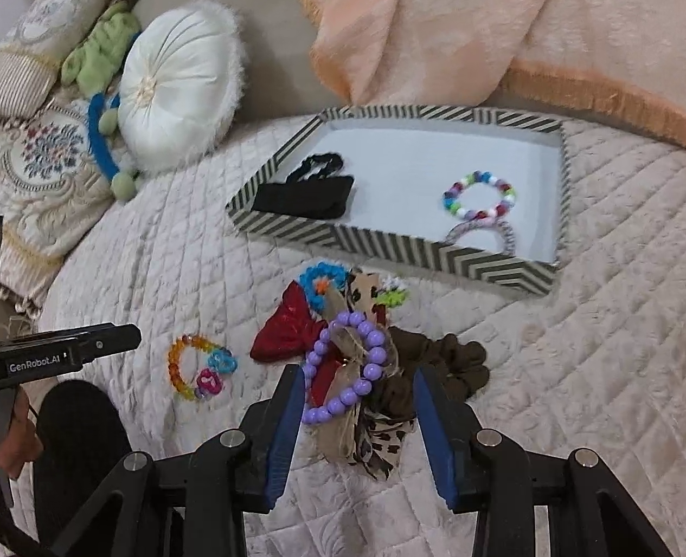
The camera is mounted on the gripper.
**Find the depth of the point at (x=101, y=392). No need to be exact.**
0.29 metres.

**I want to know how far the point at (x=481, y=85) is from the camera. No need to be exact.**
0.38 metres.

**I want to know how far the point at (x=101, y=392) is from the point at (x=481, y=85). No need to be exact.**
0.61 metres.

**Range to the point at (x=121, y=438)? No need to be exact.**
0.24 metres.

**Of the two, the point at (x=600, y=200) and the point at (x=340, y=428), which one is farther back?**
The point at (x=600, y=200).

**The point at (x=353, y=241) — depth? No need to be exact.**
0.28 metres.

**How far into the scene is the point at (x=222, y=426), counting from the camera? No need to be exact.**
0.22 metres.

